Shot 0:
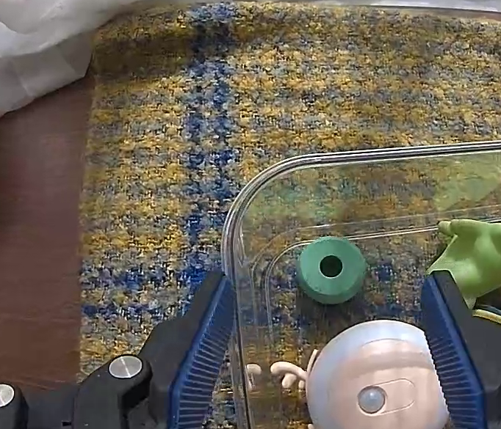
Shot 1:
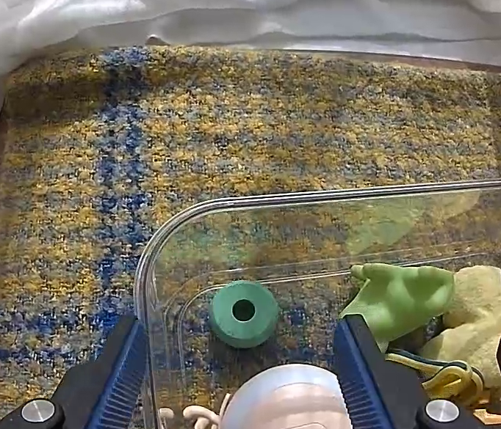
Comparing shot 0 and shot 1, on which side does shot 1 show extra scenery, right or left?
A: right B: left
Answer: A: right
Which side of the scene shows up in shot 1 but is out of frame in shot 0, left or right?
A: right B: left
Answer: A: right
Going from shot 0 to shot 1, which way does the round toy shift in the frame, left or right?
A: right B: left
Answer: B: left
